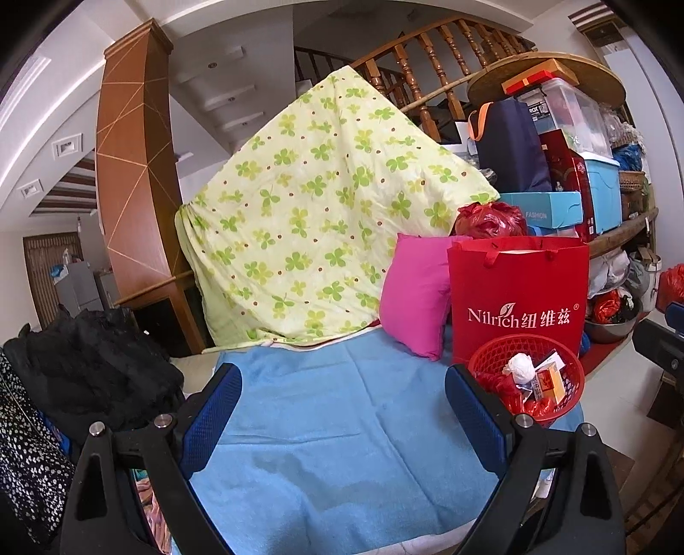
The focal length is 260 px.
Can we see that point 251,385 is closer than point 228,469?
No

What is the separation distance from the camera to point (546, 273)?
0.401 meters

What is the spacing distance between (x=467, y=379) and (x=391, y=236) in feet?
3.306

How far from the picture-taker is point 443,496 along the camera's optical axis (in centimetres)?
31.6

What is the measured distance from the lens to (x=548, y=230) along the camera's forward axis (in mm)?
596

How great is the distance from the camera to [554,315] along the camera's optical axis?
0.421m

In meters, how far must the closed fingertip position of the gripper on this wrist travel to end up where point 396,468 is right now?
0.415

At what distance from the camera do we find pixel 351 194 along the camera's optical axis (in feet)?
3.854

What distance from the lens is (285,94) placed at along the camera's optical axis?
2.942 metres

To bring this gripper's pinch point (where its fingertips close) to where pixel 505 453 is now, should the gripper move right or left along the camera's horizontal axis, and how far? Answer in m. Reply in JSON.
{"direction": "right", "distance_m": 0.052}

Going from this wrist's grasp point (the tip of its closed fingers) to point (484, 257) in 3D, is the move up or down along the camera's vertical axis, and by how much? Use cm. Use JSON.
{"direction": "up", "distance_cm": 10.7}

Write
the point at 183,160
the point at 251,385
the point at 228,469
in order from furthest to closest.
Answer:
the point at 183,160 → the point at 251,385 → the point at 228,469

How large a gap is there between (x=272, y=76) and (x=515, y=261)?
3.533m

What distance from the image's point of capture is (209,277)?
118.2cm

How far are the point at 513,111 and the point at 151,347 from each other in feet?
5.523

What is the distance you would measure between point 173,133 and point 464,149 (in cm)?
347.0

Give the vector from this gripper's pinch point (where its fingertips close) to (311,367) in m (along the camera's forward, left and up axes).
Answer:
(0.766, 0.104, -0.228)

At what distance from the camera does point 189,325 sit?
1.096 m

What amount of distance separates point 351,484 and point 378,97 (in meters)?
1.530

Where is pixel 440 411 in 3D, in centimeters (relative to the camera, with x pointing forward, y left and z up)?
(52.0, -22.5, -26.8)

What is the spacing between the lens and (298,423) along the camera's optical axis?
612mm

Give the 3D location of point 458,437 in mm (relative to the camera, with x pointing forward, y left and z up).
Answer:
(431, -235, -291)

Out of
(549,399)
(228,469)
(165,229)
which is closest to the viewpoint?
(549,399)

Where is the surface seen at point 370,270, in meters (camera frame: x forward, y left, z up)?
(1.234, -0.137, 0.109)

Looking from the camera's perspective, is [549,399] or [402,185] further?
[402,185]

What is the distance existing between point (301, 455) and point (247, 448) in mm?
151

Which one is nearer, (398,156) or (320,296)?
(398,156)
